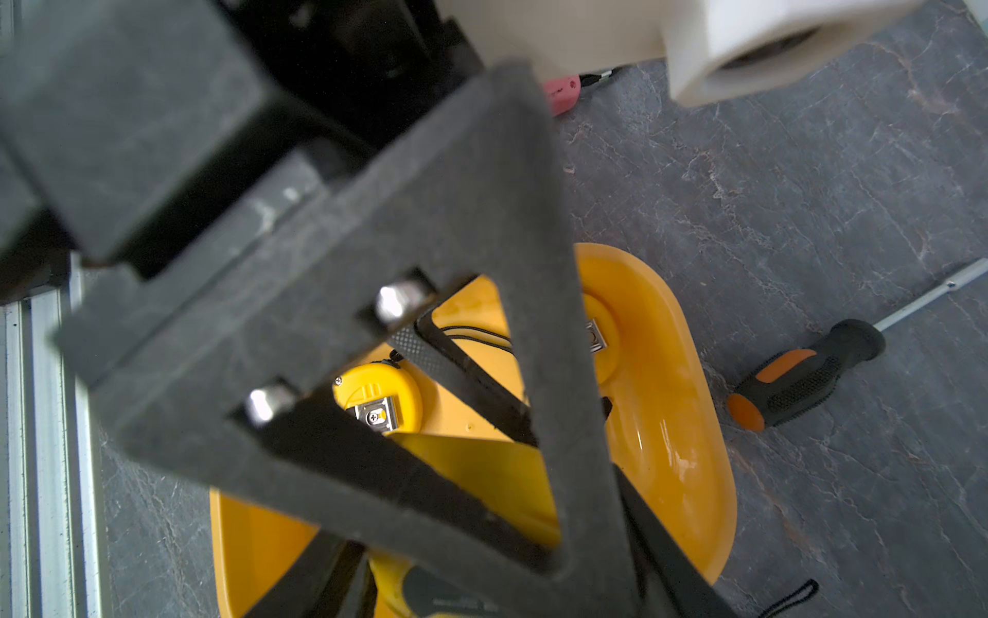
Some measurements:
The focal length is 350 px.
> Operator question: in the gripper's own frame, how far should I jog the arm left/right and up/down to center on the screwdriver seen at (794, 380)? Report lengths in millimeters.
177 mm right, 42 mm down
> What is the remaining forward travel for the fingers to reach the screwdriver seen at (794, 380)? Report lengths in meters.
0.098 m
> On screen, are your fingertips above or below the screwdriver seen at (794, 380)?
below
